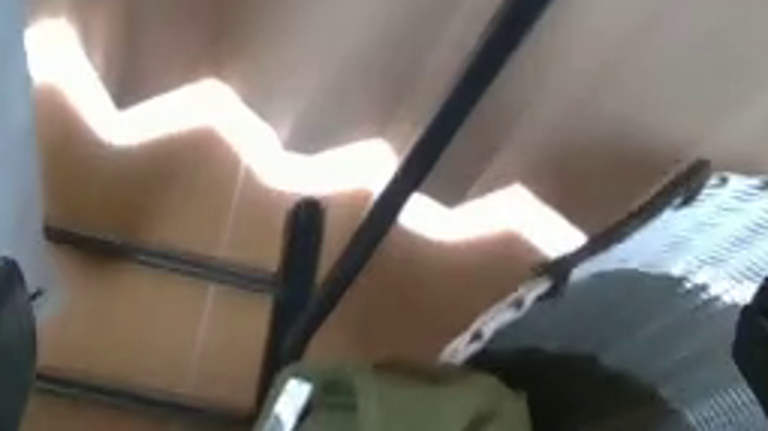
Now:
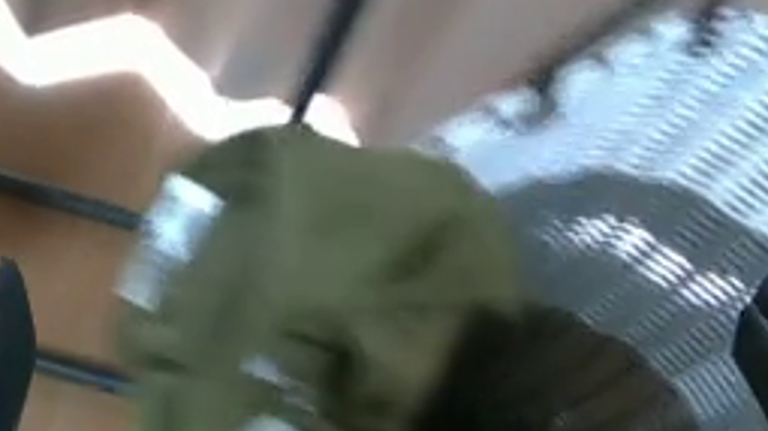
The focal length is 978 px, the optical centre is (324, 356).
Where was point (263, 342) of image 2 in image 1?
out of view
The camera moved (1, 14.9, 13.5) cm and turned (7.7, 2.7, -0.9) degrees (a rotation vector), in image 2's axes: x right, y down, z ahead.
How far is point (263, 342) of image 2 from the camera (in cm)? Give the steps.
In image 1: out of view, so can't triangulate
Depth ≈ 35.0 cm
